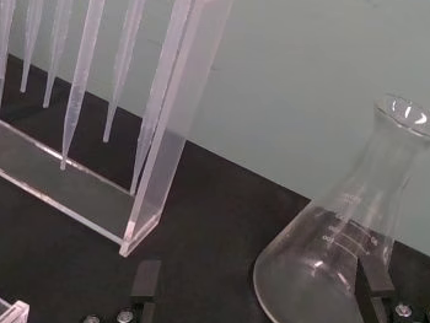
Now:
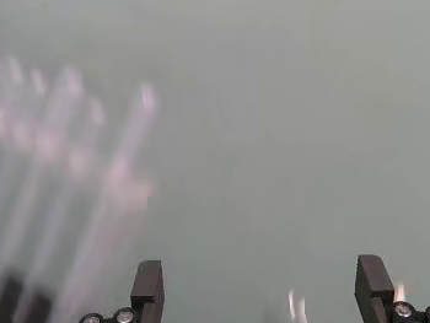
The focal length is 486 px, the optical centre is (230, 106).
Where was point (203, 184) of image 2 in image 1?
[284, 5]
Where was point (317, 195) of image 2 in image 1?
[415, 9]
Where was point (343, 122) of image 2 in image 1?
out of view
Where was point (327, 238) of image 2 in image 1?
[424, 56]
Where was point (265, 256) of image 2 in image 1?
[354, 77]
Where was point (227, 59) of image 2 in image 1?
out of view
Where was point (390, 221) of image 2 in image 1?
out of view
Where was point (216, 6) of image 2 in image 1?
out of view
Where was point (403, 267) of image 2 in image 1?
out of view
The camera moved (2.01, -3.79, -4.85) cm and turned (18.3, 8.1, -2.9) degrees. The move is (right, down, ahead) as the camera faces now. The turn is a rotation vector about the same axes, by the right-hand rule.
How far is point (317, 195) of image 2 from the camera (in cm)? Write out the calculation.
In image 1: (415, 9)
Lens distortion: small
Without the rotation = (415, 9) rotated by (-18.3, -8.1, 2.9) degrees = (339, 174)
Shift in x = 339 - 317 = 22 px
Pixels from centre = 339 - 230 = 109 px
Depth = (focal length * move right - pixels from centre * move ahead) / shift = (486 * 2.01 - 109 * (-4.85)) / 22 = (976.86 - (-528.65)) / 22 = 1505.51 / 22 = 68.4 cm
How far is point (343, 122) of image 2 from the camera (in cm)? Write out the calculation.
In image 1: out of view, so can't triangulate
Depth ≈ 66.6 cm
